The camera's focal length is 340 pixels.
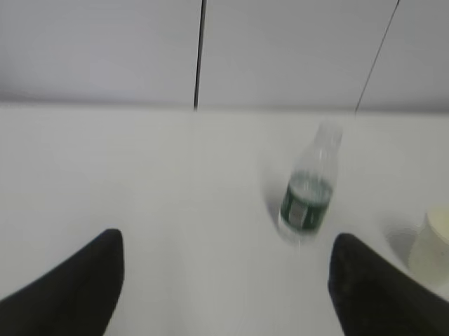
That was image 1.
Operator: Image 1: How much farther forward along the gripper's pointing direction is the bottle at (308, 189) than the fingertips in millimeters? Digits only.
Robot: 280
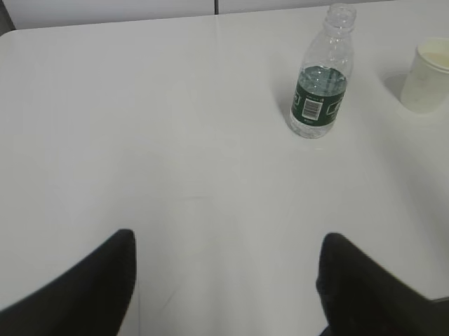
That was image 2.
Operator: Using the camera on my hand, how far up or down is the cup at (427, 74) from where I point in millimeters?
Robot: up: 11
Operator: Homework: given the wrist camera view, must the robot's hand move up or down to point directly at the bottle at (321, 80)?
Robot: up
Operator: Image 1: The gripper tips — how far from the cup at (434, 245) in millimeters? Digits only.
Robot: 379
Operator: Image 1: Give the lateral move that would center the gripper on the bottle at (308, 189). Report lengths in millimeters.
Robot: right: 99
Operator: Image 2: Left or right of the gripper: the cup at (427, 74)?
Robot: right
